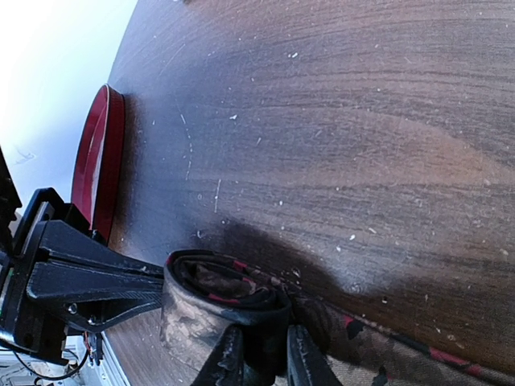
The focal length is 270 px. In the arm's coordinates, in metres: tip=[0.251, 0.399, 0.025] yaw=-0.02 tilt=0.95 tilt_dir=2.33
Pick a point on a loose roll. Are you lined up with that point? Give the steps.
Loose roll: at (211, 310)
Spot straight below the gripper: (265, 338)
Offset right in the picture ≈ -0.007 m
Offset up in the picture ≈ 0.013 m
Picture right, in the arm's axes = (cos(yaw), sin(yaw)) = (cos(-0.02), sin(-0.02)) = (1.000, -0.020)
Picture up, in the arm's axes = (-sin(yaw), cos(yaw)) = (0.020, 1.000)
Move = offset right × picture right + offset up × picture up = -0.007 × (1.000, -0.020) + 0.013 × (0.020, 1.000) = (-0.007, 0.013) m
Goal = tip + move = (0.251, 0.399) + (-0.007, 0.013) = (0.244, 0.412) m
Length of the move = √((-0.007)² + 0.013²) = 0.015 m
Lined up (within 0.02 m)? 0.015 < 0.02, so yes
